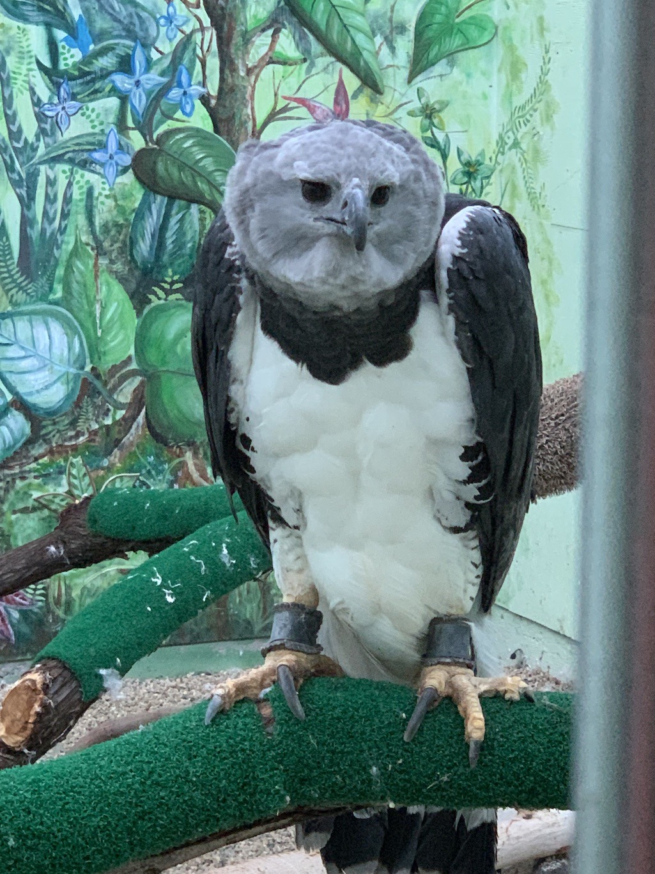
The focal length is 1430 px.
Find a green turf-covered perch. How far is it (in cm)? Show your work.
Position in the image: (157, 599)
Opposite edges: (35, 660), (254, 530)
Apparent size = √((254 − 35)² + (660 − 530)²) = 255 px
True size ≈ 28.0 cm
Distance from the camera = focal length × true size ÷ apparent size = 1430 × 28.0 ÷ 255 = 157.0 cm
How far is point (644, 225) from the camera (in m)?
0.593
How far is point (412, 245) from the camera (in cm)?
122.1
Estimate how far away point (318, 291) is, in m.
1.219
